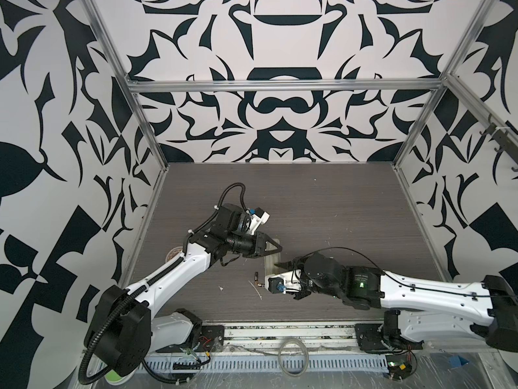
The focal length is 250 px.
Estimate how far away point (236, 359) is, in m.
0.720
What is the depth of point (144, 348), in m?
0.448
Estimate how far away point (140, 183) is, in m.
1.083
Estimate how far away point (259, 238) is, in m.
0.701
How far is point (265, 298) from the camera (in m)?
0.836
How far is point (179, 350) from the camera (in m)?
0.729
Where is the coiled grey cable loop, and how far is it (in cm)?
(294, 340), 71.0 cm
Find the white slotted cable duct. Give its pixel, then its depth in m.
(207, 363), 0.711 m
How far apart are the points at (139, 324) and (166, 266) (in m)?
0.118
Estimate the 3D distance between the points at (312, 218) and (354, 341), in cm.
44.6
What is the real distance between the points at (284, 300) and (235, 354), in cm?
21.3
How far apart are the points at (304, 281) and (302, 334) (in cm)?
27.9
